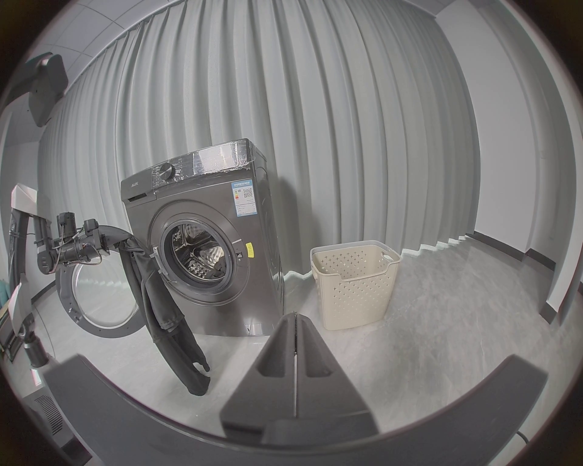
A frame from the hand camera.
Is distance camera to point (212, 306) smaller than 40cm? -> nope
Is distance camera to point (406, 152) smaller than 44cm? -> nope
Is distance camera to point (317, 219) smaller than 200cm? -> yep
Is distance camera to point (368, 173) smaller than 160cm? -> yep
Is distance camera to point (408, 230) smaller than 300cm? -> yep
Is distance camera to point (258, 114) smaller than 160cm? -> yep
